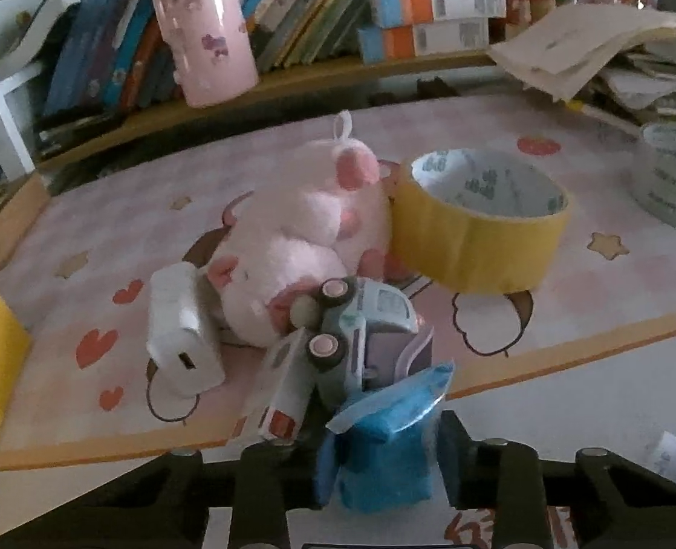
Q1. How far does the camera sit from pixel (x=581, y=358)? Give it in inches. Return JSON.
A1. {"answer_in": 7.1}

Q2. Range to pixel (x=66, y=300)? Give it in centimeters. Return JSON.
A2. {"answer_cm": 30.2}

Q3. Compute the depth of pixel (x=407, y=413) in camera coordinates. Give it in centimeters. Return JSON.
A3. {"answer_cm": 12.5}

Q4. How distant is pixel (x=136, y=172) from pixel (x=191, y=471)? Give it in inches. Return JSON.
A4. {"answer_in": 18.0}

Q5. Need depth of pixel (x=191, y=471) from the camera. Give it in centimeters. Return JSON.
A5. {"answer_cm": 8.4}

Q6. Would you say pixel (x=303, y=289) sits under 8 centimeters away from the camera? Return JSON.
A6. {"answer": false}

